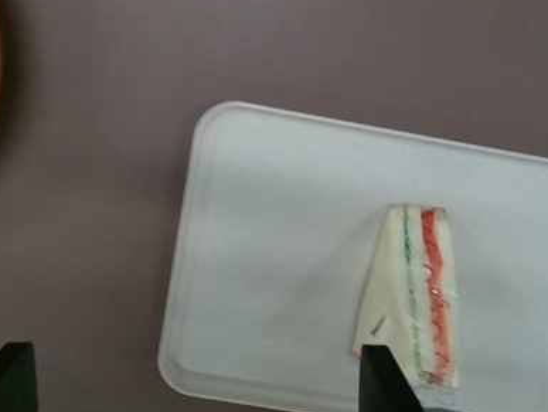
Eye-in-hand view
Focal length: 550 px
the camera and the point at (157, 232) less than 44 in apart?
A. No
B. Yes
B
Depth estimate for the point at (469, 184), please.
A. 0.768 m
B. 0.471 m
B
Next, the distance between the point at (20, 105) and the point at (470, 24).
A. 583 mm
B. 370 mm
B
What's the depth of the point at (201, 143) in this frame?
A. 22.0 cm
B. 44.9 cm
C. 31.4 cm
B
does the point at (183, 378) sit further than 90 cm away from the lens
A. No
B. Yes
A
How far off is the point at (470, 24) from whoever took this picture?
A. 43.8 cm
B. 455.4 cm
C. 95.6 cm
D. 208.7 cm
A
